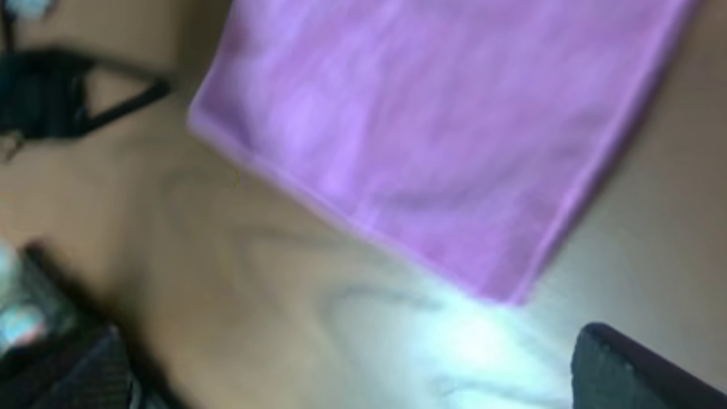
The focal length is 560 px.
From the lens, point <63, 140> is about 35.5 centimetres away.
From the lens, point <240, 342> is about 44.1 centimetres away.
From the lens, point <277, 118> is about 40.3 centimetres away.
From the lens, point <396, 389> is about 35.4 centimetres away.
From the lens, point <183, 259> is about 48.0 centimetres away.
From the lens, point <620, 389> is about 8.2 centimetres away.
